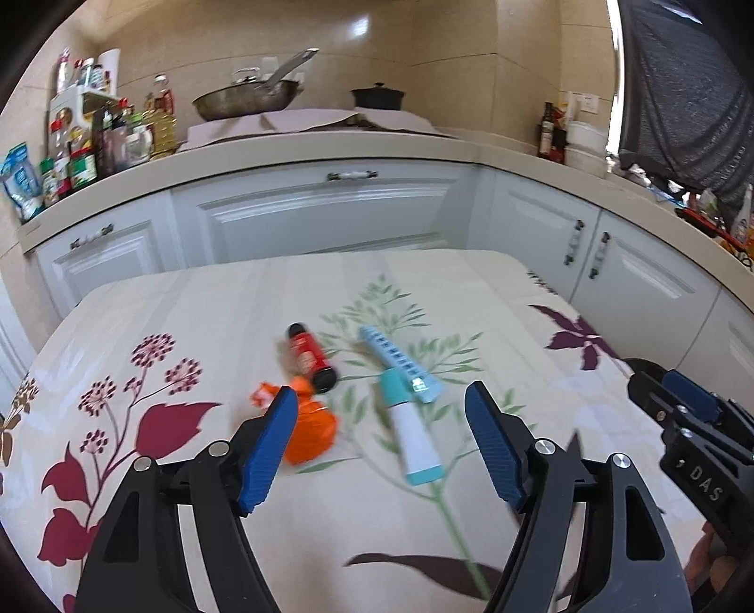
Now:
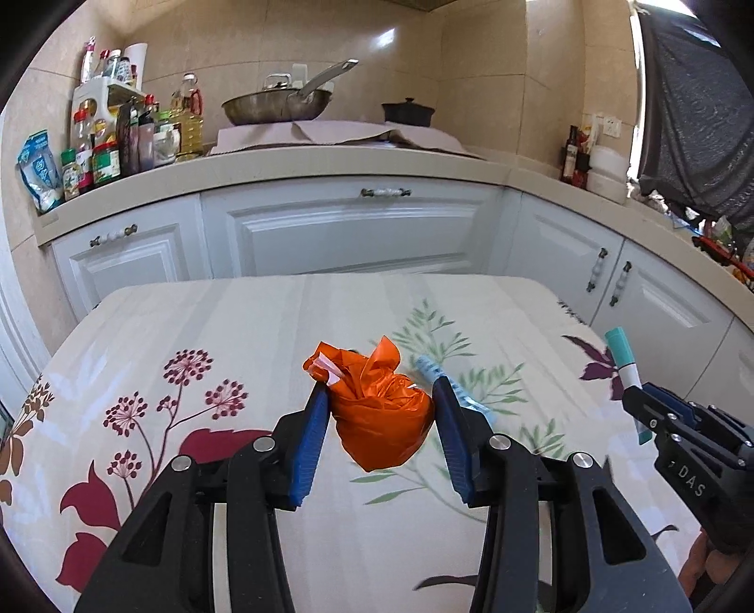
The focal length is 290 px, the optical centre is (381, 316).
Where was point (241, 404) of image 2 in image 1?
[195, 380]
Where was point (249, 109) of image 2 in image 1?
[218, 104]
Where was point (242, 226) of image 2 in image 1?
[213, 217]
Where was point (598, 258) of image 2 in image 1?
[574, 230]
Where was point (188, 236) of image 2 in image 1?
[161, 231]
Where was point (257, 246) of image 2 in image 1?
[228, 236]
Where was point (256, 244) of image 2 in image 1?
[227, 234]
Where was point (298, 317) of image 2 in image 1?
[255, 298]
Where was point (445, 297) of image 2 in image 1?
[403, 271]
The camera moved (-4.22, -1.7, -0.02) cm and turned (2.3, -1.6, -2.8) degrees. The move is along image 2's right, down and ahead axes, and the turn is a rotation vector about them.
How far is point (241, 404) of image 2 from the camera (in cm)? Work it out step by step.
In image 1: (195, 380)
Lens distortion: too large to triangulate
Depth by eye: about 21.2 cm
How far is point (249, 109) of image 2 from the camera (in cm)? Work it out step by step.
In image 1: (218, 104)
Lens distortion: too large to triangulate
Depth by eye: about 53.9 cm
